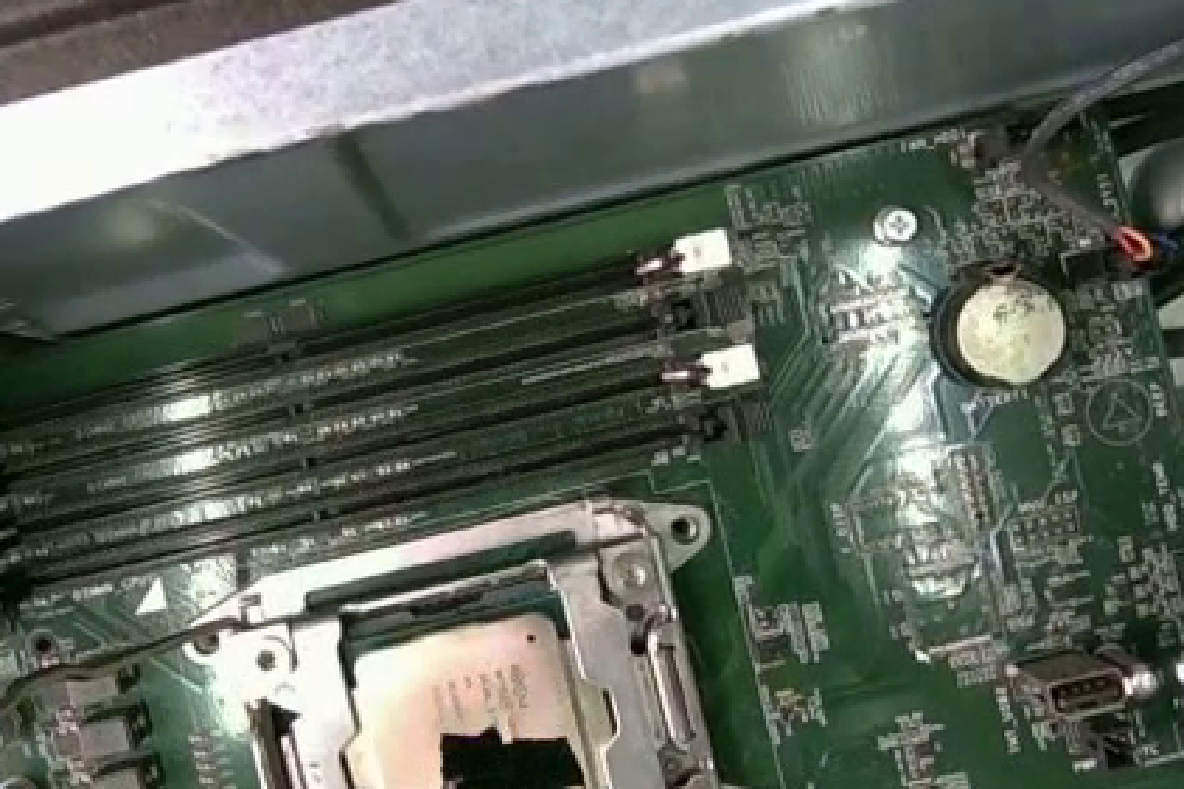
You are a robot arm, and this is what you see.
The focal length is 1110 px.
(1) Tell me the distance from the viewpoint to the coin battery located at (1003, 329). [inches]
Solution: 8.0 in
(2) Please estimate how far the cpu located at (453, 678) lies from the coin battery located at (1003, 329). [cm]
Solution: 11.9 cm
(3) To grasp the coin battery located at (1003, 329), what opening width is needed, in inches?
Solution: 0.9 in
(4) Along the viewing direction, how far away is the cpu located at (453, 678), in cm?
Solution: 20.4 cm
